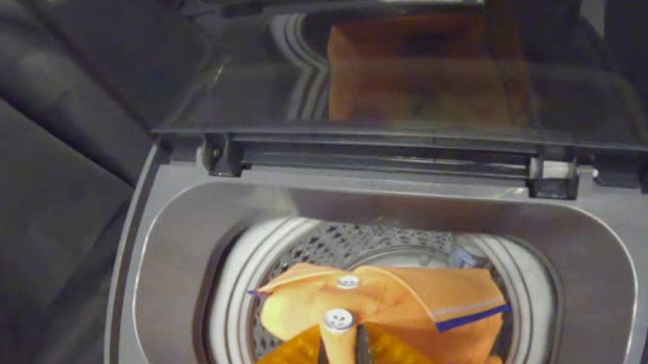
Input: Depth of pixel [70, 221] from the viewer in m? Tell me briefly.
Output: The depth is 0.885 meters.
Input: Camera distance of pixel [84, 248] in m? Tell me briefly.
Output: Roughly 0.958 meters.
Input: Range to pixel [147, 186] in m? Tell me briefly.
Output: Depth: 0.278 meters.
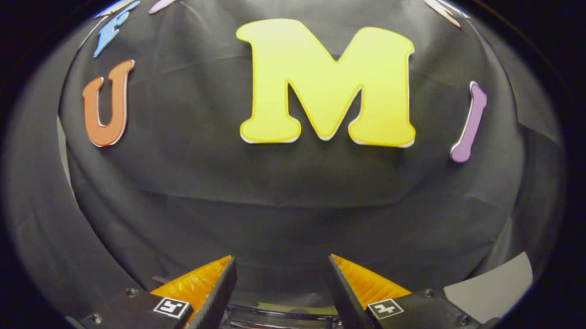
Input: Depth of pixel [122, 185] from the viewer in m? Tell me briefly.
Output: The depth is 0.432 meters.
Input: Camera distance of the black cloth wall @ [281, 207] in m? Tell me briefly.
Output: Roughly 0.442 meters.
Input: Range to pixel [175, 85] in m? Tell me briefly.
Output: Depth: 0.340 meters.
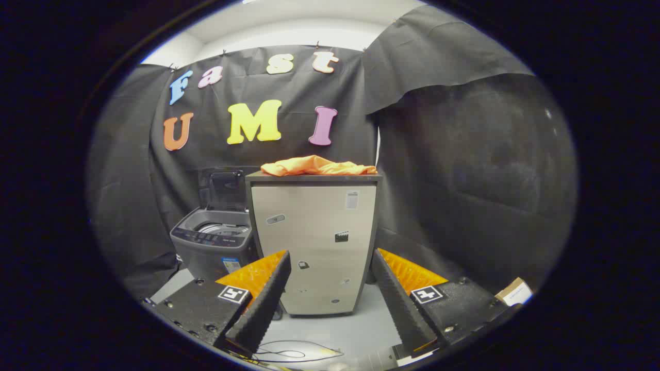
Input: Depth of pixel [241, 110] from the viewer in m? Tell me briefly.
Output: The depth is 0.843 meters.
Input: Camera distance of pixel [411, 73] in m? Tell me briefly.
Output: Roughly 0.472 meters.
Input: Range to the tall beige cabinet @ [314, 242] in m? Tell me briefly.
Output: Depth: 0.471 meters.
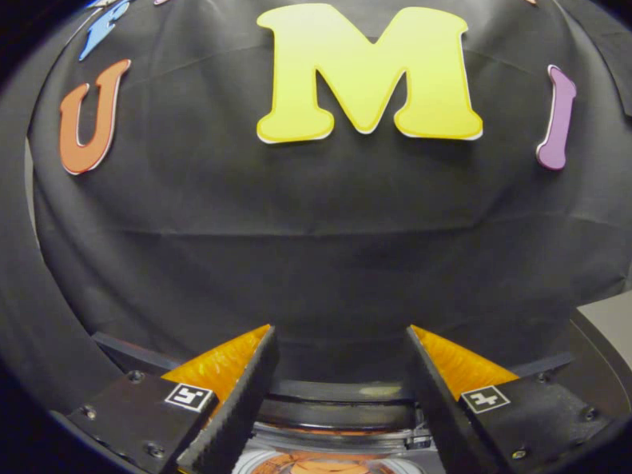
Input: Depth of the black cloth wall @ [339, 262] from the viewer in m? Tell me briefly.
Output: The depth is 0.456 meters.
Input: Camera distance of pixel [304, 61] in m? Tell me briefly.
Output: Roughly 0.311 meters.
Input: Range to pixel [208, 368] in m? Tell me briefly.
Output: Depth: 0.097 meters.
